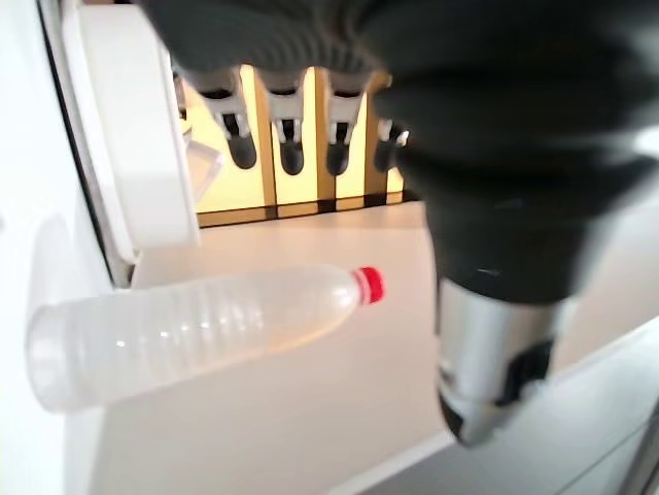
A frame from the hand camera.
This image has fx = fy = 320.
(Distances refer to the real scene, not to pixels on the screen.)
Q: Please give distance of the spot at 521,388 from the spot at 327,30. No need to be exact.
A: Around 10 centimetres.
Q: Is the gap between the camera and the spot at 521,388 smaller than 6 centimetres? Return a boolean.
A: False
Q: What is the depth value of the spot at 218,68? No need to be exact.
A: Around 8 centimetres.
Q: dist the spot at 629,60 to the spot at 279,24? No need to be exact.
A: Around 6 centimetres.
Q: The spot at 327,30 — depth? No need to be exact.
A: Around 6 centimetres.
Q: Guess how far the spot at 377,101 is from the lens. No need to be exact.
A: Around 7 centimetres.
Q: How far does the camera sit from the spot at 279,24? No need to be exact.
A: Around 6 centimetres.
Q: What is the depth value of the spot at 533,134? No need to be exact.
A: Around 5 centimetres.
